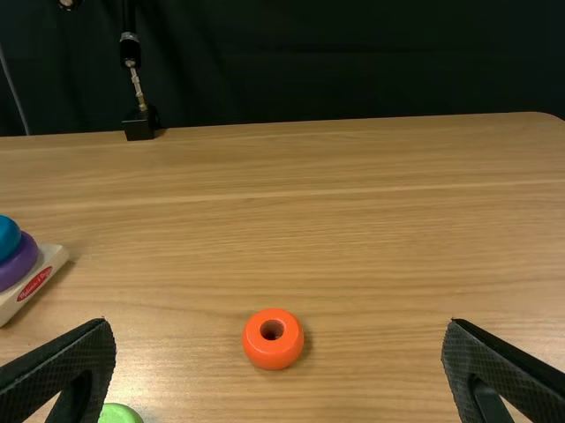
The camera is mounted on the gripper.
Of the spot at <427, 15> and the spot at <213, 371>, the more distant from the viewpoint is the spot at <427, 15>.
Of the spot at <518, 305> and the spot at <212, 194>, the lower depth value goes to the spot at <518, 305>.
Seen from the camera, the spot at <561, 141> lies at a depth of 0.50m.
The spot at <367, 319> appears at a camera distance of 0.27m.
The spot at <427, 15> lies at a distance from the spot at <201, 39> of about 0.40m.
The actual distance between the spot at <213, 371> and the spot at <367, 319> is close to 0.12m.
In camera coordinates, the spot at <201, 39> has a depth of 0.64m.
